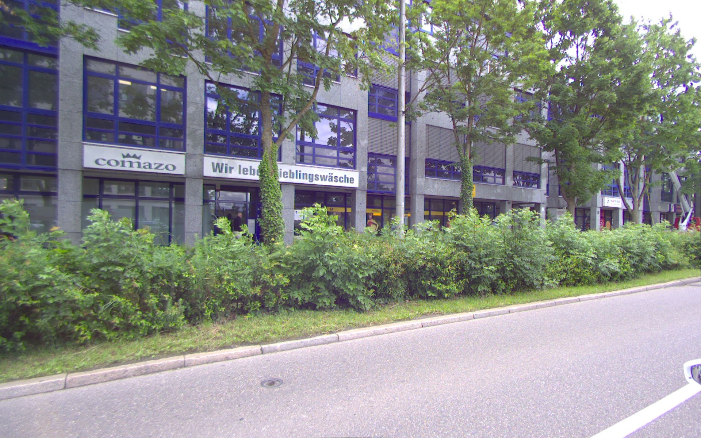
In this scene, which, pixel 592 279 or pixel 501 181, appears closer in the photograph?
pixel 592 279

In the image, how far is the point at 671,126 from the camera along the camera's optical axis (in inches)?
816

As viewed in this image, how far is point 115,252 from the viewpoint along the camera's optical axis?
437cm

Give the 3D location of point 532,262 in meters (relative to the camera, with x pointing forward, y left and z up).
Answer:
(8.16, -4.07, -0.90)

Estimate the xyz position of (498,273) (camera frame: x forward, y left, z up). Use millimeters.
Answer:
(8072, -3267, -1117)

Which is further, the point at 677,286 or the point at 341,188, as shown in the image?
the point at 341,188

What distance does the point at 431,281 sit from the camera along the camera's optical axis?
272 inches

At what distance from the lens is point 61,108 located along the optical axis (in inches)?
458

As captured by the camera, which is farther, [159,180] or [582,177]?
[582,177]

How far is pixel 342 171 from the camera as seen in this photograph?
16.8 m

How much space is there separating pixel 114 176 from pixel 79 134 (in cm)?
292

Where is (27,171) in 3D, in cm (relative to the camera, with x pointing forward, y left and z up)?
(1320, 1197, 179)

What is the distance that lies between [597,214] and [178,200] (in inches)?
1427

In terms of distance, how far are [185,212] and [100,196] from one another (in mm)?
3951

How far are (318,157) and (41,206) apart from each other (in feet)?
35.4

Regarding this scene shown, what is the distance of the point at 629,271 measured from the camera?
1102 cm

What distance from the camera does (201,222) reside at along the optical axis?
1666 cm

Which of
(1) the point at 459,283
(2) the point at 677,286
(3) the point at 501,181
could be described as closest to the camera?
(1) the point at 459,283

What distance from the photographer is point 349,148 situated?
17327mm

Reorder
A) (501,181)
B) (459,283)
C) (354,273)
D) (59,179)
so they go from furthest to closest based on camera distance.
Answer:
(501,181) → (59,179) → (459,283) → (354,273)

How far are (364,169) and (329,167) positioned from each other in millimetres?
2024

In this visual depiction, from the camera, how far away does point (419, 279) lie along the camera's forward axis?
6918 mm

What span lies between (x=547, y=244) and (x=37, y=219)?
17622 mm
